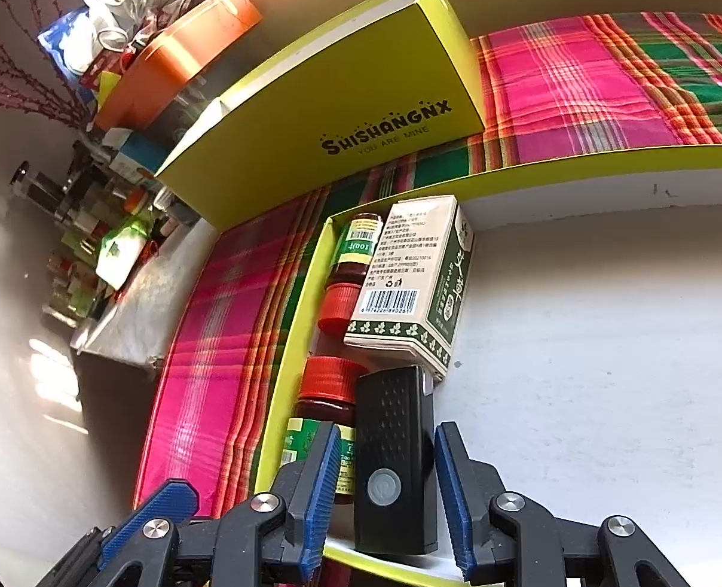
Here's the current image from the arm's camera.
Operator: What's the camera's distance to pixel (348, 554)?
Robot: 9.5 cm
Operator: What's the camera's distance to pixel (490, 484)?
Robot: 8.2 cm
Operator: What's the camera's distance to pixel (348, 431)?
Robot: 12.6 cm
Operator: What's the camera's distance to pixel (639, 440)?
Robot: 8.8 cm
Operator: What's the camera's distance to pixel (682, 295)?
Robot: 10.0 cm
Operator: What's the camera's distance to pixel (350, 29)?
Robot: 28.0 cm
